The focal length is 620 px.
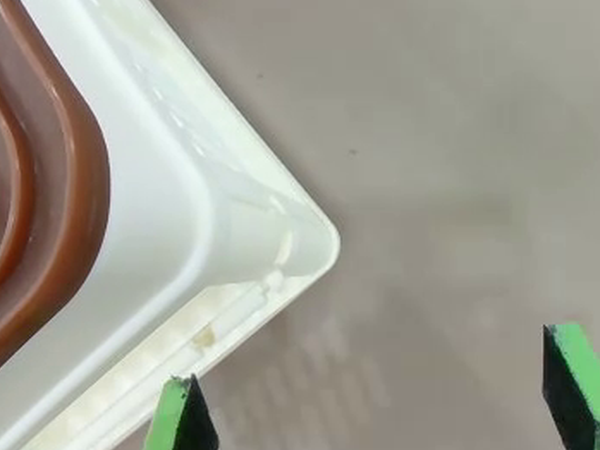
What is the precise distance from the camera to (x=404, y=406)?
25.4 cm

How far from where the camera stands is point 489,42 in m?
0.256

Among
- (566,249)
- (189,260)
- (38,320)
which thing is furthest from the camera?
(566,249)

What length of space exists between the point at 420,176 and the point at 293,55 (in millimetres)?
79

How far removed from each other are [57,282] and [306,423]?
8.08 inches

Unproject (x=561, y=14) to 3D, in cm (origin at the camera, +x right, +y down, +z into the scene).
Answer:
(11.6, -9.4, 24.9)

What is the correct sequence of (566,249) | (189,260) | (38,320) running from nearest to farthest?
(38,320) < (189,260) < (566,249)

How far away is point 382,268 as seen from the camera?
0.260 metres

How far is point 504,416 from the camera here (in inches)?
9.64

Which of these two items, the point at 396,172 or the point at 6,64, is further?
the point at 396,172

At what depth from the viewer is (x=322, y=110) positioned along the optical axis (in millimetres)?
269

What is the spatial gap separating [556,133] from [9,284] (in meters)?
0.231

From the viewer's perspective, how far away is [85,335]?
0.105m

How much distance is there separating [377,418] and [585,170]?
13.8cm

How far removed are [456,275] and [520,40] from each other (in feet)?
0.353

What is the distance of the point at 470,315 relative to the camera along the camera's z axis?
0.823 feet

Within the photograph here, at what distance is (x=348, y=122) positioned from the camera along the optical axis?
0.266 meters

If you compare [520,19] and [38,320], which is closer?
[38,320]

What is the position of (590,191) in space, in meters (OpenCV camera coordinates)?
(0.123, -0.013, 0.243)

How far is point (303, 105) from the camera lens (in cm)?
27.1

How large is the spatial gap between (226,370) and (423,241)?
0.104m

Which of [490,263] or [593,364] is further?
[490,263]

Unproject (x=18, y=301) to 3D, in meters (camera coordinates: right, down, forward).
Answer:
(-0.037, 0.010, 0.075)
